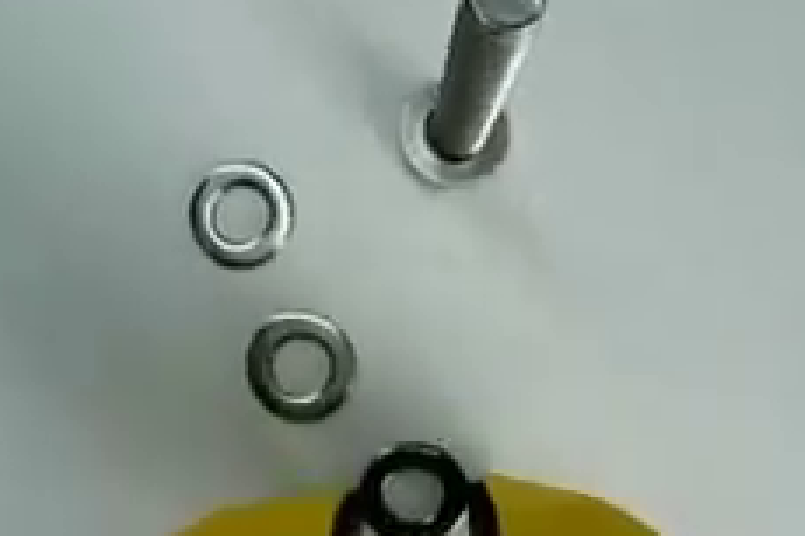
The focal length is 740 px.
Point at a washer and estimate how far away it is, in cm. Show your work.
Position in the image: (243, 176)
Edge pixels: (241, 162), (241, 268)
Apparent size = 268 - 162 = 106 px
Physical size: about 2.0 cm
Depth = focal length * physical size / apparent size = 740 * 2.0 / 106 = 14.0 cm
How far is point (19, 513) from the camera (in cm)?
12.2
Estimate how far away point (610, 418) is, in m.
0.13
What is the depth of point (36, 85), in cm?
14.4
